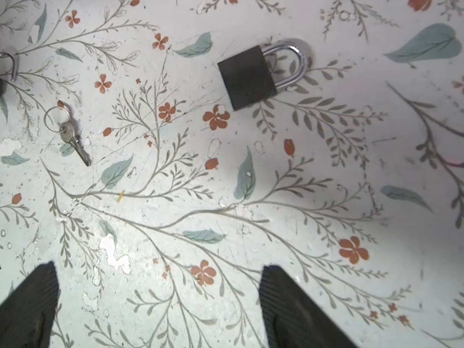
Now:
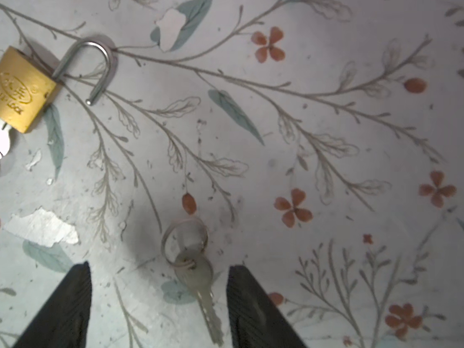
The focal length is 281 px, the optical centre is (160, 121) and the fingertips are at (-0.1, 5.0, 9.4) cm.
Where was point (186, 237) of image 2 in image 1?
[63, 120]
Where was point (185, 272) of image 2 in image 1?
[63, 134]
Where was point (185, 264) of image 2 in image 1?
[62, 130]
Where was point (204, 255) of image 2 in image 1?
[71, 123]
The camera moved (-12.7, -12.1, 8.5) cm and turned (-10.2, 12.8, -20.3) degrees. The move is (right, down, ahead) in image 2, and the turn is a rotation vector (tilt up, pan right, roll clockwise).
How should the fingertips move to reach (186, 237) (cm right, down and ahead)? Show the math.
In image 1: (63, 120)
Lens distortion: small
Corrected for the turn = (63, 120) rotated by (10.2, -12.8, 20.3) degrees = (0, 16)
Disparity in y = 16 - 237 = -221 px
Pixels from centre = 16 - 121 = -105 px
Depth = (focal length · move down - pixels from centre · move ahead) / disparity = (281 · (-12.1) - (-105) · 8.5) / (-221) = (-3400.1 - (-892.5)) / (-221) = -2507.6 / (-221) = 11.3 cm
Right of the camera ≈ 1.1 cm
Down from the camera ≈ 4.4 cm
From the fingertips = (right, down, depth) - fingertips = (1.1, 4.4, 11.3) - (-0.1, 5.0, 9.4) = (1.2, -0.6, 1.9) cm
Would the fingertips close on that exact spot? no
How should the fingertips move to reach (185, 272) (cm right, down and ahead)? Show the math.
In image 1: (63, 134)
Lens distortion: small
Corrected for the turn = (63, 134) rotated by (10.2, -12.8, 20.3) degrees = (-5, 32)
Disparity in y = 32 - 272 = -240 px
Pixels from centre = 32 - 121 = -89 px
Depth = (focal length · move down - pixels from centre · move ahead) / disparity = (281 · (-12.1) - (-89) · 8.5) / (-240) = (-3400.1 - (-756.5)) / (-240) = -2643.6 / (-240) = 11.0 cm
Right of the camera ≈ 1.0 cm
Down from the camera ≈ 5.5 cm
From the fingertips = (right, down, depth) - fingertips = (1.0, 5.5, 11.0) - (-0.1, 5.0, 9.4) = (1.1, 0.5, 1.6) cm
Would the fingertips close on that exact spot? maybe
